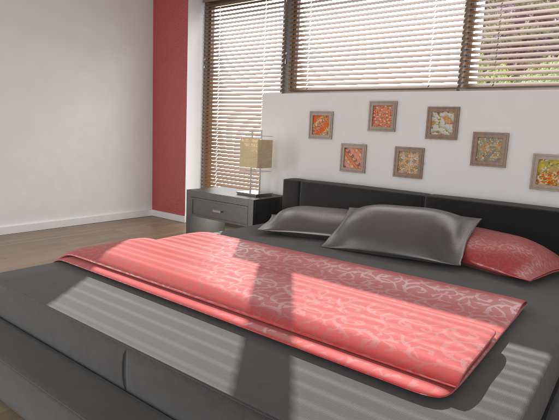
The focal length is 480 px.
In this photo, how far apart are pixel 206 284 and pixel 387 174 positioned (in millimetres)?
1916

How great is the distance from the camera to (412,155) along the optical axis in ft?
10.3

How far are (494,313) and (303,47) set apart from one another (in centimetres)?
294

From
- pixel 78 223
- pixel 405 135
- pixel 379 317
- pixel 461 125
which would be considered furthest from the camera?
pixel 78 223

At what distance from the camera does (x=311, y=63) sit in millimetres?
3941

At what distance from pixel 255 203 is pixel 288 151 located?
560 mm

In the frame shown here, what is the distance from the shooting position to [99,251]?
2084 mm

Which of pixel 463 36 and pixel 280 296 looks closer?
pixel 280 296

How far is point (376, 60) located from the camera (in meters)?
3.60

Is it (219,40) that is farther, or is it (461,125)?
(219,40)

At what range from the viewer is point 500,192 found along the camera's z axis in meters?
2.84

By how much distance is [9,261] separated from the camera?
3125mm

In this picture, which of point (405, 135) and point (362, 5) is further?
point (362, 5)

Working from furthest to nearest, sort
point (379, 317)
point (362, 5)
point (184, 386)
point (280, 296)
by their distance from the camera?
1. point (362, 5)
2. point (280, 296)
3. point (379, 317)
4. point (184, 386)

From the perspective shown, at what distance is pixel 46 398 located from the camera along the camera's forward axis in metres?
1.29

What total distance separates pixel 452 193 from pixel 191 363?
2261 mm

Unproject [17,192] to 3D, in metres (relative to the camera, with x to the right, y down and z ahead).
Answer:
(-2.11, -0.14, 3.91)

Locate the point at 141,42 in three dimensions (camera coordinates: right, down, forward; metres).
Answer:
(-1.32, -1.60, 4.64)

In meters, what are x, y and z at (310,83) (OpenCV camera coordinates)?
(0.25, -1.02, 3.91)

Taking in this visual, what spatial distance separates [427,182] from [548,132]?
74cm

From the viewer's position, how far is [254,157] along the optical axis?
3.57 meters

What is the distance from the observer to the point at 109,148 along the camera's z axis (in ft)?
14.8

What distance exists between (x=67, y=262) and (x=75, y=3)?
2.96 meters
